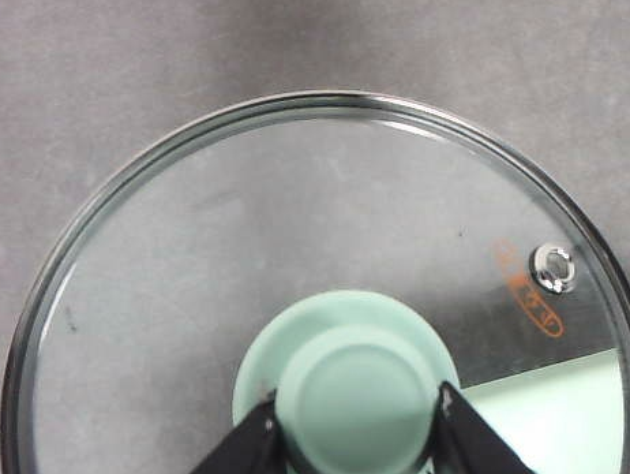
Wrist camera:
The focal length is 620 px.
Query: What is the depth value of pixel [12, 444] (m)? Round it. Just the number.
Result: 0.14
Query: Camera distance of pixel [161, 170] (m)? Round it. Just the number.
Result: 0.15
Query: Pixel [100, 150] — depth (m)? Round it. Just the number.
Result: 0.38
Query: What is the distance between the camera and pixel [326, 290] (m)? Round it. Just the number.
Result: 0.36
